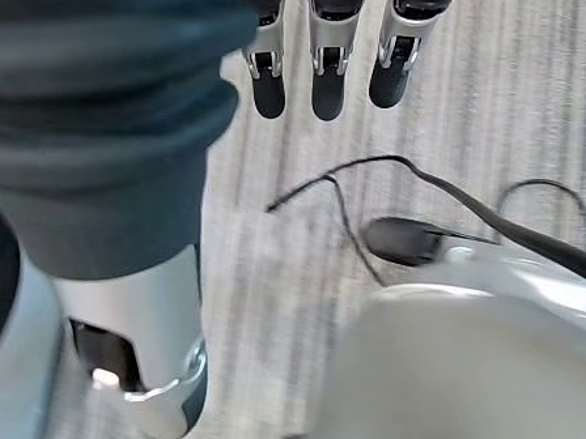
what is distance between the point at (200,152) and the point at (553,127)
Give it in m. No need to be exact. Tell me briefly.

Straight-line distance, the point at (200,152) to the point at (553,127): 0.70 metres.

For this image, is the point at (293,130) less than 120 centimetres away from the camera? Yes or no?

yes

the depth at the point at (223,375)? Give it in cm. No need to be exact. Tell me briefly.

From the viewpoint of this photo, the point at (223,375) is 61 centimetres away.

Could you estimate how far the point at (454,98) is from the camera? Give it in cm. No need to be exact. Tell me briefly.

The estimated depth of the point at (454,98) from the camera is 65 centimetres.

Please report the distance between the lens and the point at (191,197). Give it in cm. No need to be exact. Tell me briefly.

The z-distance from the camera to the point at (191,197) is 7 centimetres.

